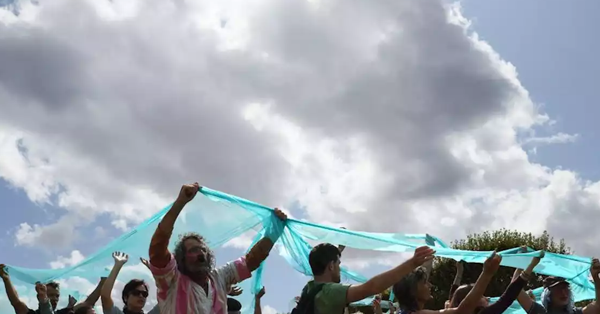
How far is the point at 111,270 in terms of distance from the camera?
578 centimetres

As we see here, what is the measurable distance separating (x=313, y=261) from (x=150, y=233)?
2.11m

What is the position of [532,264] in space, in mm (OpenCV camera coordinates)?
(2141, 992, 5374)

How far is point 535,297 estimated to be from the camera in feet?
28.8

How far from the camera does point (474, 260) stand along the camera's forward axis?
5306 mm

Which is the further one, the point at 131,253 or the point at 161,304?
the point at 131,253

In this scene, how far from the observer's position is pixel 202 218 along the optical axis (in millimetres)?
5538

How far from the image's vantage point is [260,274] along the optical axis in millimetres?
6204

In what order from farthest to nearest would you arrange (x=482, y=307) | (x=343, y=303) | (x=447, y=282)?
1. (x=447, y=282)
2. (x=482, y=307)
3. (x=343, y=303)

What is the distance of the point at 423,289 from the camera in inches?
170

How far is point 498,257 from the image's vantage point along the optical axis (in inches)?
163

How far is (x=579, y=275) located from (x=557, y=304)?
0.41 m

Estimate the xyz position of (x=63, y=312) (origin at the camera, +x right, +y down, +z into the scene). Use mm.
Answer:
(-2672, 1764, 6450)

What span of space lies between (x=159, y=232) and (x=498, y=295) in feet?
72.9

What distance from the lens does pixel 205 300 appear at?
13.5ft

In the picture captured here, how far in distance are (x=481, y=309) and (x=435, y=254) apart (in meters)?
0.60

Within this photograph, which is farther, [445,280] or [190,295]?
[445,280]

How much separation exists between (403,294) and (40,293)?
3750 millimetres

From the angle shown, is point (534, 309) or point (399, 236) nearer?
point (399, 236)

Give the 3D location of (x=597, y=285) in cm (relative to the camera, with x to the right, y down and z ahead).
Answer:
(322, 140, 635)

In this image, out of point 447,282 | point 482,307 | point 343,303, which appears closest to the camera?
point 343,303

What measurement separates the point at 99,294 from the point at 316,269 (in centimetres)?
334

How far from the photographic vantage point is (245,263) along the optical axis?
15.6 feet
